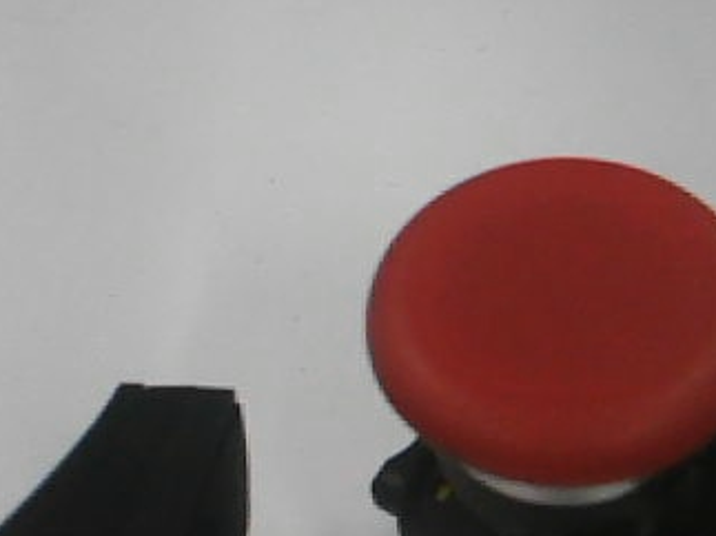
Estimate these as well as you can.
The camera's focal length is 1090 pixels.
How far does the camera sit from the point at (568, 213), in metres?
0.105

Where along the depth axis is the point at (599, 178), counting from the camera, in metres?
0.107

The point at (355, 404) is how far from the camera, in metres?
0.182

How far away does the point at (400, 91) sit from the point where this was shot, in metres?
0.227

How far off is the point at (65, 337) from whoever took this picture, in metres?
0.205

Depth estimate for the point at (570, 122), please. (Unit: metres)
0.214

